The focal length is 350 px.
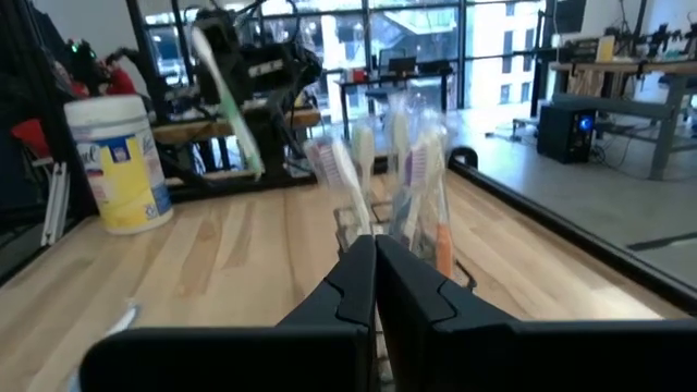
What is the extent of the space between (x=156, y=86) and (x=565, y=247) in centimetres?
212.1

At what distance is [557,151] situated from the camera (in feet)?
10.157

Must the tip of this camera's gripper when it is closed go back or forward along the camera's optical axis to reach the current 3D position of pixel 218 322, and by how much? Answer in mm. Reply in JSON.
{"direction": "forward", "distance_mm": 252}

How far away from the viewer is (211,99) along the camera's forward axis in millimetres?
497

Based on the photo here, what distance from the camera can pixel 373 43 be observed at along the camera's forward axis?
15.217 feet

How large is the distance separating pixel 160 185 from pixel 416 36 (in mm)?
4721

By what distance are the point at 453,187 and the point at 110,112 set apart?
0.570m

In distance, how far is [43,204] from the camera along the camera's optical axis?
70.4cm

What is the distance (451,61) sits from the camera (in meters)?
4.793

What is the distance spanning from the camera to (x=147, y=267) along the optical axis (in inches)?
18.67

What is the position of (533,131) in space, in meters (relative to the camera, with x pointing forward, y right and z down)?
(3.892, 2.054, -0.676)

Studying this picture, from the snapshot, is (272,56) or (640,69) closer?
(272,56)

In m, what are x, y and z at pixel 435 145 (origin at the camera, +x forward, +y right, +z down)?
(0.230, 0.057, -0.031)

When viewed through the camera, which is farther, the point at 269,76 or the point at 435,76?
the point at 435,76

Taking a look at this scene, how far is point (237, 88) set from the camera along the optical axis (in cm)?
48.1

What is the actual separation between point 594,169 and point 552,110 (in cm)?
62.7

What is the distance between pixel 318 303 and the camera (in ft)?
0.214

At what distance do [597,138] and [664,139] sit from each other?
0.590 metres

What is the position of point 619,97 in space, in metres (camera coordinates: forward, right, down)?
(3.135, 2.432, -0.848)

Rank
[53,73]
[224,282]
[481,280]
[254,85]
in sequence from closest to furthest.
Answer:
[481,280] → [224,282] → [254,85] → [53,73]

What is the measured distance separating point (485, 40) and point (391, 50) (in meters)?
1.299

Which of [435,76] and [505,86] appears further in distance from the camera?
[505,86]

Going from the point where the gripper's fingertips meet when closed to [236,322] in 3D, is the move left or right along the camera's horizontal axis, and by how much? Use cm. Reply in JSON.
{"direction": "left", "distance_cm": 12.2}

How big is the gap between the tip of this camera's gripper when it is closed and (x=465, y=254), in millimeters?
368

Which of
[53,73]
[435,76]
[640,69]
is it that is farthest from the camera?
[435,76]

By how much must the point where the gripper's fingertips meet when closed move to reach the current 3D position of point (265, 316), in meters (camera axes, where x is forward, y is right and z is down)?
(0.256, -0.095, 0.109)

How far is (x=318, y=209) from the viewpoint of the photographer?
1.998 feet
